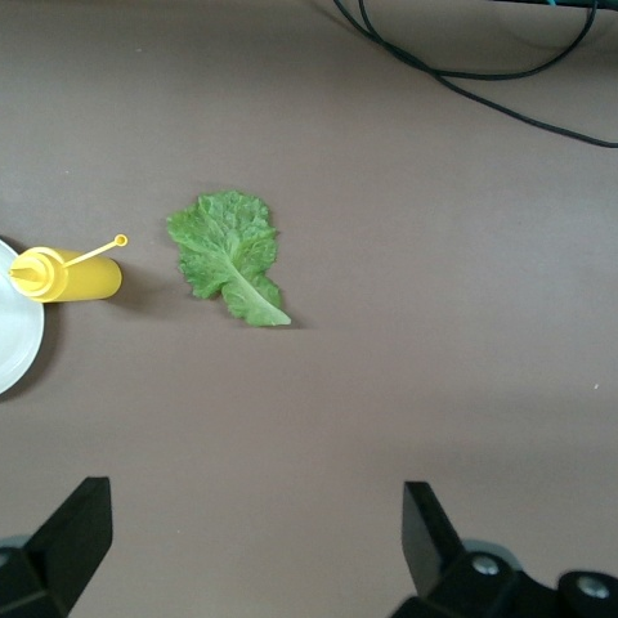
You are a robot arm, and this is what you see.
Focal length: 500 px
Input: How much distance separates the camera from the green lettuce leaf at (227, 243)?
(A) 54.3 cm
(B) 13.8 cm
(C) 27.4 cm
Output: (A) 54.3 cm
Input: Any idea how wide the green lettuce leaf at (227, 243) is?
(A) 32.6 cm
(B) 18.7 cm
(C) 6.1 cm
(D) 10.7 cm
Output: (D) 10.7 cm
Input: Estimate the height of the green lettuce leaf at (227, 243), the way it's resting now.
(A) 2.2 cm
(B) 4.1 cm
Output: (A) 2.2 cm
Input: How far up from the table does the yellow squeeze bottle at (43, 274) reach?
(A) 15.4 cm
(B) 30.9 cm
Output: (A) 15.4 cm
